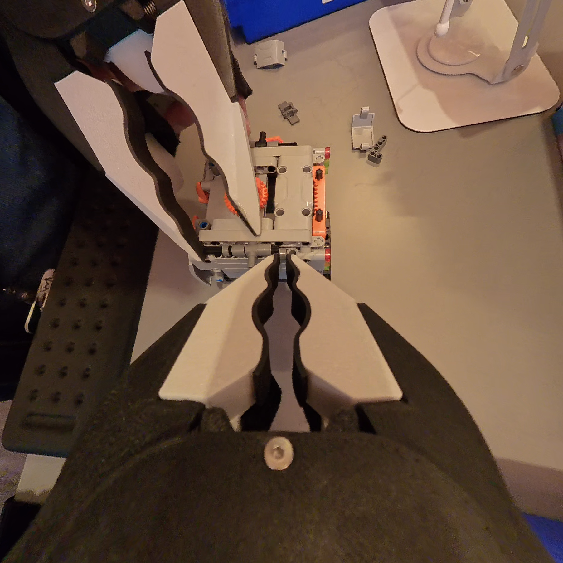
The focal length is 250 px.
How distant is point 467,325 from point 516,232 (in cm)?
10.6

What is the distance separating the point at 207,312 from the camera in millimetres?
90

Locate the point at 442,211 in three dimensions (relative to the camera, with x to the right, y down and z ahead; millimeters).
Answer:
(161, -70, 253)

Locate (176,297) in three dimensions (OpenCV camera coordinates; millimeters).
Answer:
(-110, 17, 262)

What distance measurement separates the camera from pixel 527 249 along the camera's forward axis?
0.758 feet

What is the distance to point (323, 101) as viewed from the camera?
316 mm

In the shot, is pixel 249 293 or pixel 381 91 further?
pixel 381 91

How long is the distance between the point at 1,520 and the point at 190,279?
0.25 metres

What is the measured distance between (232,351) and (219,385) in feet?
0.04

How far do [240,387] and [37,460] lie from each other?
29.9 cm

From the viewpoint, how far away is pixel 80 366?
231mm

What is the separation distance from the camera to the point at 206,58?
110 mm

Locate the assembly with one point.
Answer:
[293, 191]

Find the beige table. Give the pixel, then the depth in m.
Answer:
[404,240], 0.249 m

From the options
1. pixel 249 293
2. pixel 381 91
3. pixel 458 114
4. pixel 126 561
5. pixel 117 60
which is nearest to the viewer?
pixel 126 561

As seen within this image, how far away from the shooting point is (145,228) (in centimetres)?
27.6

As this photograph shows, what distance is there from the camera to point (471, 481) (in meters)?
0.05

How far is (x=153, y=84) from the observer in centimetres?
13.4

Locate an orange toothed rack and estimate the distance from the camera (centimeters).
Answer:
[318,201], 16.4 centimeters

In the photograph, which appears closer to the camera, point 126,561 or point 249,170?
point 126,561
